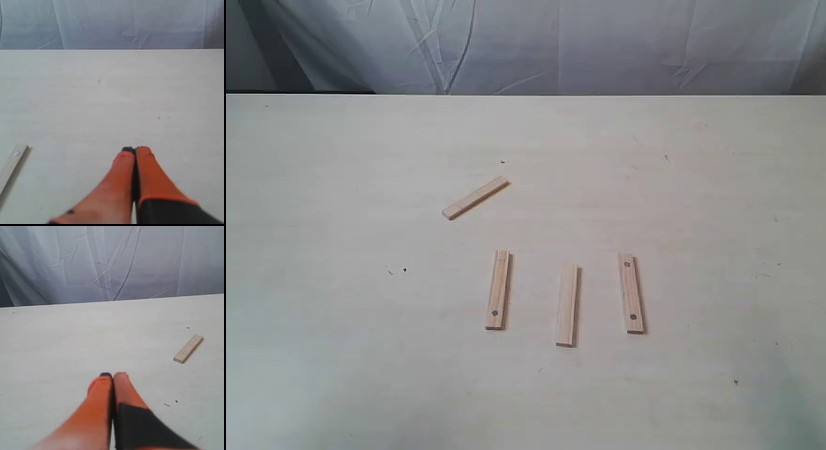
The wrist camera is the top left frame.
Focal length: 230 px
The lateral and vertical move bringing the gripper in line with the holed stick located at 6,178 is 17.3 centimetres left and 13.3 centimetres down.
